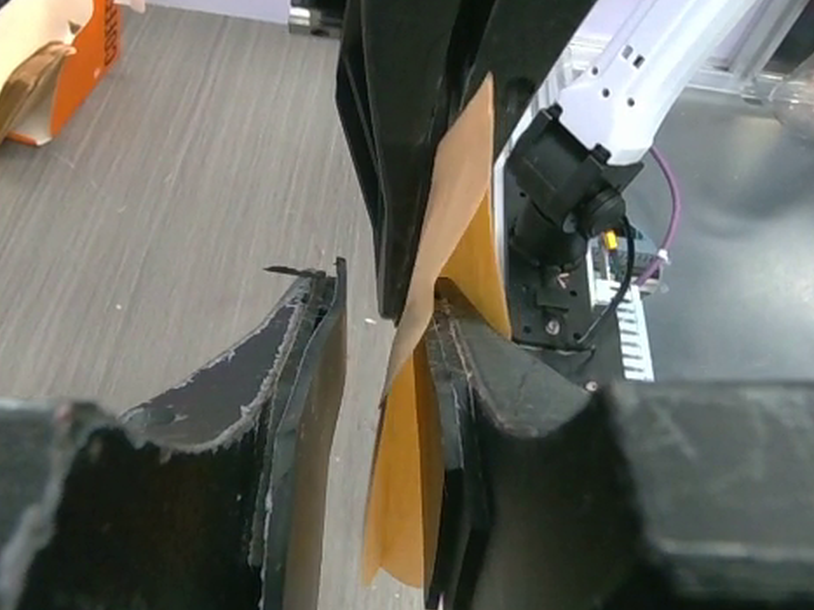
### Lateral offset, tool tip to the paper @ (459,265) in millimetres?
My estimate is 16 millimeters to the right.

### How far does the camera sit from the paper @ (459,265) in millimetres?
About 135 millimeters.

